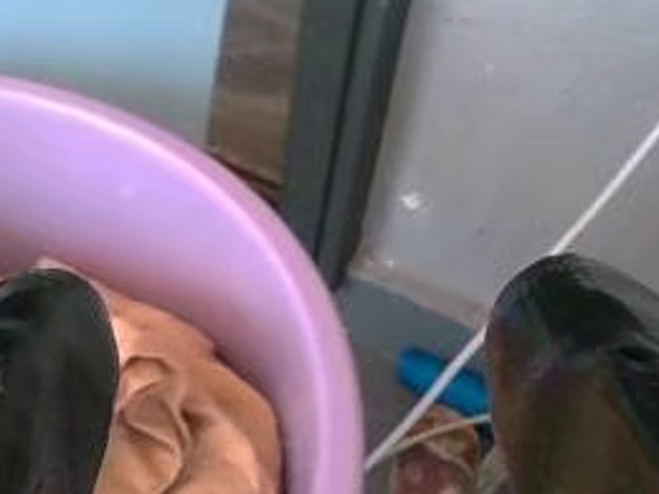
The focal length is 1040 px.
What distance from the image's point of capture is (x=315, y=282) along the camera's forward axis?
343 mm

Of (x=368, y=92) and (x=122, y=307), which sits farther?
(x=368, y=92)

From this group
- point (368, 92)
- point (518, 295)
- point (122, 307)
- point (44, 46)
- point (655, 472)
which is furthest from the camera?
point (368, 92)

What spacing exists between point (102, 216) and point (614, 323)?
33.3cm

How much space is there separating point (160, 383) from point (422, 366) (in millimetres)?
717

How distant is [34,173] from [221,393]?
133mm

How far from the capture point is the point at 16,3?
44.2cm

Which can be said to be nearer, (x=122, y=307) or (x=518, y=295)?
(x=518, y=295)

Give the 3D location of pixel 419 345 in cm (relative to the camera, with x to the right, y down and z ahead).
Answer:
(8.7, 10.0, 103.9)

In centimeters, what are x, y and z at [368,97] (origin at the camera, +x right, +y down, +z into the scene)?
(3.1, -12.4, 87.1)

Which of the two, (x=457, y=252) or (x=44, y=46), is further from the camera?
(x=457, y=252)

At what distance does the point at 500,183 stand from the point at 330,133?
0.536 feet

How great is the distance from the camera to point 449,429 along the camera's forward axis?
39.33 inches

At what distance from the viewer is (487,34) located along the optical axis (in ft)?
2.830

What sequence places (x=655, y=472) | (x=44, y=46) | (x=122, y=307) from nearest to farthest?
(x=655, y=472), (x=122, y=307), (x=44, y=46)

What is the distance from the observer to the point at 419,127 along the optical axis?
93.0 centimetres

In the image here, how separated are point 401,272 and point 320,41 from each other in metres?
0.279

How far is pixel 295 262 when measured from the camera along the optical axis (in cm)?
34.8

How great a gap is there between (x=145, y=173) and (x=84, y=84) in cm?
11.2

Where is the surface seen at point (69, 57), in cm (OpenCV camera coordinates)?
(-12.0, -8.7, 46.6)

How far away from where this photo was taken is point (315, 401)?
31.4cm

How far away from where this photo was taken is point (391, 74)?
90.2 cm

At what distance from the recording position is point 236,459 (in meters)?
0.315
